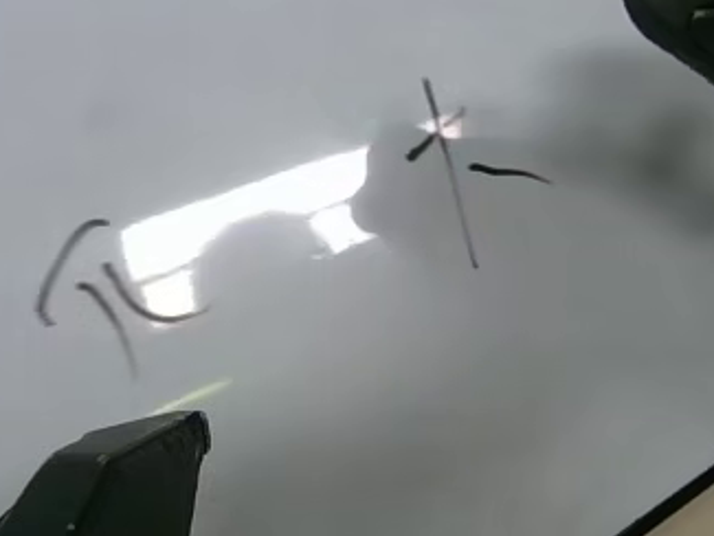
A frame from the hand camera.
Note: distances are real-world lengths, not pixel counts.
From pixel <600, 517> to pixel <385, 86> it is 0.121 metres.
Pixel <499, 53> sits 0.231 metres from the camera.
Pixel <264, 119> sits 0.199 metres from the camera.
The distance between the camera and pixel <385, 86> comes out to 0.214 metres.
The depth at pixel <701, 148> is 0.260 metres.
